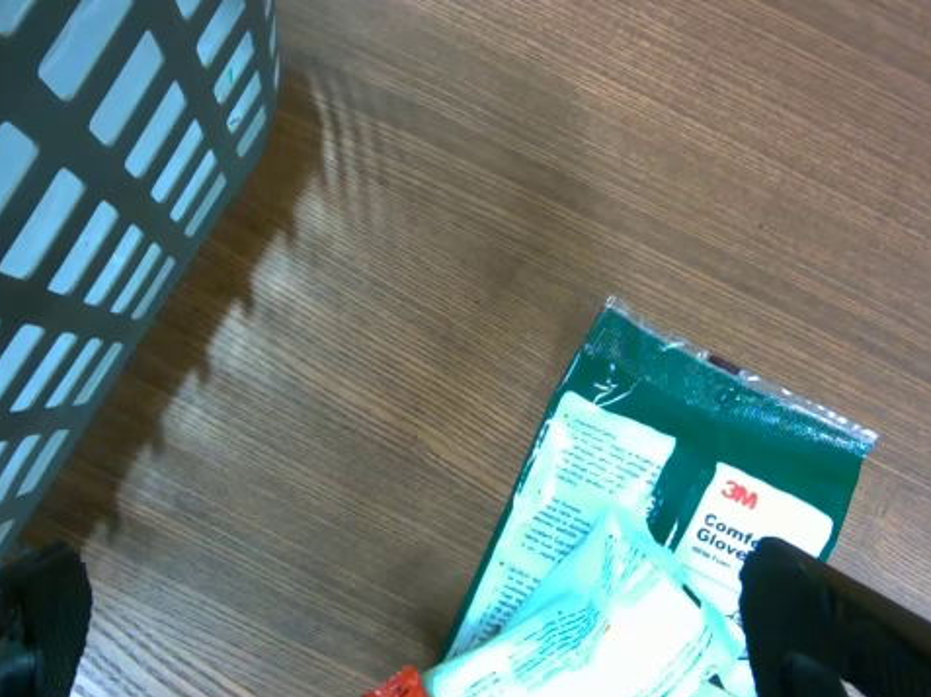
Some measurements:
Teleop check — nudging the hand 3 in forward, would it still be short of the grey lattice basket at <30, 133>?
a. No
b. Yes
a. No

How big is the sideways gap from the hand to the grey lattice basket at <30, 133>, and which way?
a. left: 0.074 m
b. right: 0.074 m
a. left: 0.074 m

